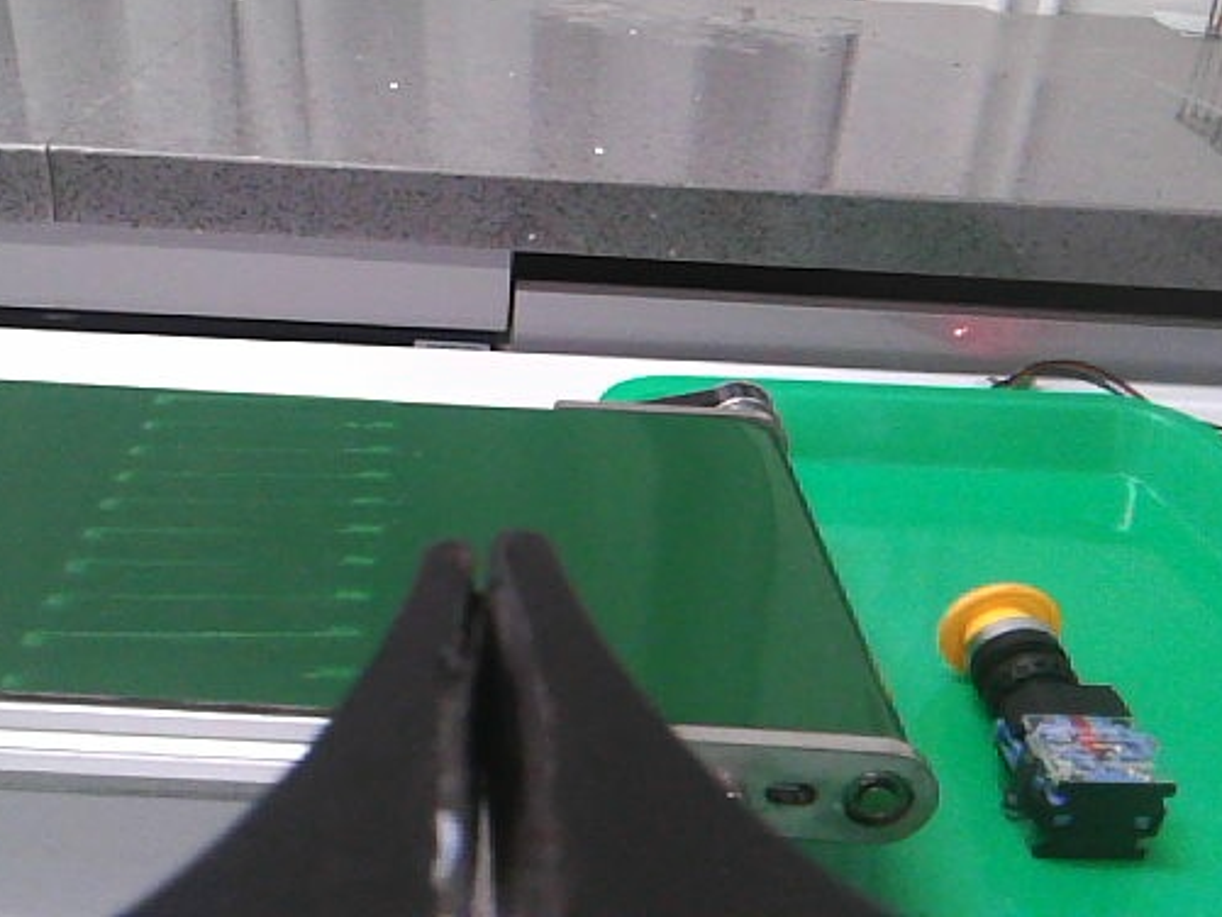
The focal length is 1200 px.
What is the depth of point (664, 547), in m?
0.342
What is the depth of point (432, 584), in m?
0.100
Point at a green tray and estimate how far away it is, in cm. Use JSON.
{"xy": [1174, 506], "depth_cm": 49.5}
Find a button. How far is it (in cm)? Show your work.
Pixel: (1050, 693)
Edges: (998, 760), (1108, 687)
Apparent size = sqrt((1108 - 998)^2 + (760 - 687)^2) = 132 px
Real size: about 3.8 cm
Distance = focal length * real size / apparent size = 1200 * 3.8 / 132 = 34.5 cm
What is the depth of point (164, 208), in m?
0.571
